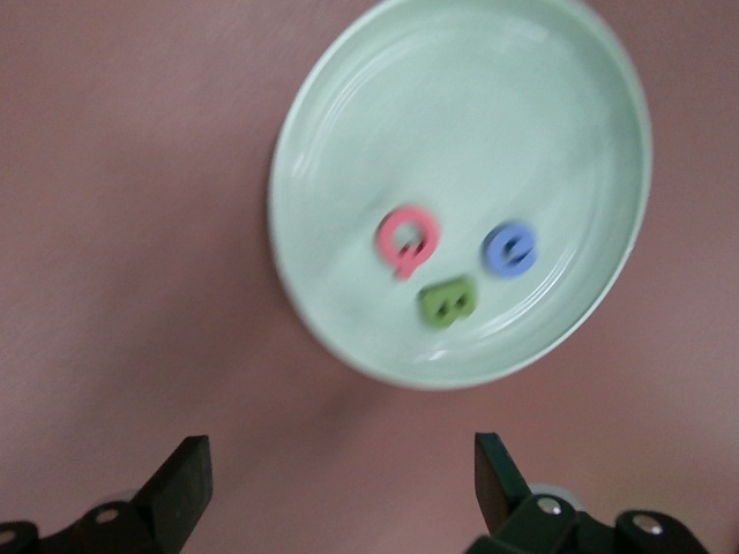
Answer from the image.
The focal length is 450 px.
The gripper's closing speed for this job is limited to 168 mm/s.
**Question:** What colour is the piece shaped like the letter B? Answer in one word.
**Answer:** Green

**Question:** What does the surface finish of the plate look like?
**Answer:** Smooth and glossy, without a pattern

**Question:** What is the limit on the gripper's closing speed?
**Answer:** 168 mm/s

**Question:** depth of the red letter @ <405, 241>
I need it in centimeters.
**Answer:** 23.9 cm.

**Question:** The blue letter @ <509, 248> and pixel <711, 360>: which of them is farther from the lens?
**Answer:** Pixel <711, 360>.

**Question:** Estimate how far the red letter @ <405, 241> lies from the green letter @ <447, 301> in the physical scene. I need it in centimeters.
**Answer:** 4.2 cm.

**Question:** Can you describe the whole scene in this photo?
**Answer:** A round, pale green plate rests on a dusky pink surface, with three small letter-shaped pieces in pink, blue and green on it. Two black gripper fingers reach in from the bottom edge, and the picture is slightly blurry.

